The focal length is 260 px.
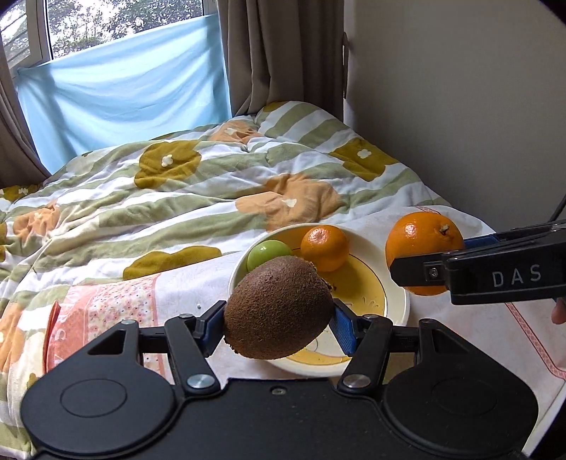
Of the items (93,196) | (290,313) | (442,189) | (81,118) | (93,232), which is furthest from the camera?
(81,118)

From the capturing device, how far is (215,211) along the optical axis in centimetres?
67.6

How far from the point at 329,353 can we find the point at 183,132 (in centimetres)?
117.2

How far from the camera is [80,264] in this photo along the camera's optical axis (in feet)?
1.959

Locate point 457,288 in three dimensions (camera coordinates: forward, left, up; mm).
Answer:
(86, -71, -17)

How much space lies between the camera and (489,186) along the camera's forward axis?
0.667 m

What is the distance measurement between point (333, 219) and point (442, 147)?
0.582 metres

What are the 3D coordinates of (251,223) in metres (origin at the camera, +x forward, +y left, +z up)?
(0.647, 0.068, 0.055)

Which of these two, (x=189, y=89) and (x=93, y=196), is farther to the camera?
(x=189, y=89)

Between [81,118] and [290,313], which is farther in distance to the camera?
[81,118]

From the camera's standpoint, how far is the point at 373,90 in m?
1.046

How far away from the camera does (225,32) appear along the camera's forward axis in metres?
0.874

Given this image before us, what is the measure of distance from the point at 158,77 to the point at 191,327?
143.4cm

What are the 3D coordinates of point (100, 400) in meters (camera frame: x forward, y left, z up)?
(0.045, 0.044, -0.038)

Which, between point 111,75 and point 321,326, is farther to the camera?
point 111,75

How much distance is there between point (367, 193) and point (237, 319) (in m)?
0.696

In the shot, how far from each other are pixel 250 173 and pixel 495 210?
2.741 feet

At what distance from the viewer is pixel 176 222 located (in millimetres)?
662

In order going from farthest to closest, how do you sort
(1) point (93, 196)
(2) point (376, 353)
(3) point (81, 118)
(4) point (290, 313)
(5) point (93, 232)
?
(3) point (81, 118), (1) point (93, 196), (5) point (93, 232), (4) point (290, 313), (2) point (376, 353)

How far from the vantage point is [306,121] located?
99.5cm

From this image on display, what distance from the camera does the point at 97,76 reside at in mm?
891

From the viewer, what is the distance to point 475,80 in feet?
1.799

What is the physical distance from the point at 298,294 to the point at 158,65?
4.711 feet
